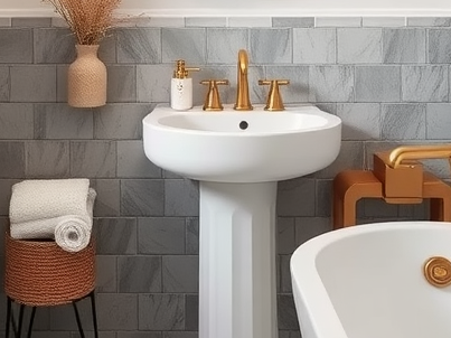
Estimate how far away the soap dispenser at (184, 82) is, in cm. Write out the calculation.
Endpoints: (184, 60), (175, 110)
Actual size ≈ 16.6 cm
Size in the image = √((184 - 175)² + (110 - 60)²) = 51 px
Focal length ≈ 890 px
Depth = focal length · actual size / size in the image = 890 · 16.6 / 51 = 289.7 cm
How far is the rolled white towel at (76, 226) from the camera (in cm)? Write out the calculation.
Endpoints: (96, 194), (55, 242)
Actual size ≈ 18.9 cm
Size in the image = √((96 - 55)² + (242 - 194)²) = 63 px
Depth = focal length · actual size / size in the image = 890 · 18.9 / 63 = 267.0 cm
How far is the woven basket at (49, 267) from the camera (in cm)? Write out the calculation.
Endpoints: (4, 271), (95, 271)
Actual size ≈ 27.7 cm
Size in the image = 95 - 4 = 91 px
Depth = focal length · actual size / size in the image = 890 · 27.7 / 91 = 270.9 cm
